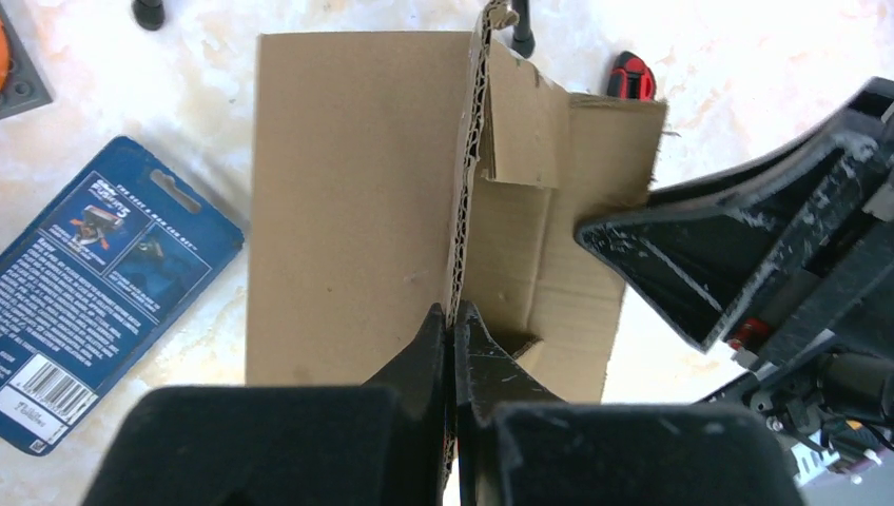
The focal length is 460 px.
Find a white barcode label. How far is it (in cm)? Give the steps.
Pixel: (44, 382)
Edge pixels: (42, 406), (65, 372)
Size in the image = √((65 − 42)² + (406 − 372)²) = 41 px
Actual size ≈ 2.6 cm
Distance from the camera = focal length × actual size / size in the image = 460 × 2.6 / 41 = 29.2 cm
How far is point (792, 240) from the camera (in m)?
0.151
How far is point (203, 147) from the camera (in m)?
0.330
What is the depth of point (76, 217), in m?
0.287
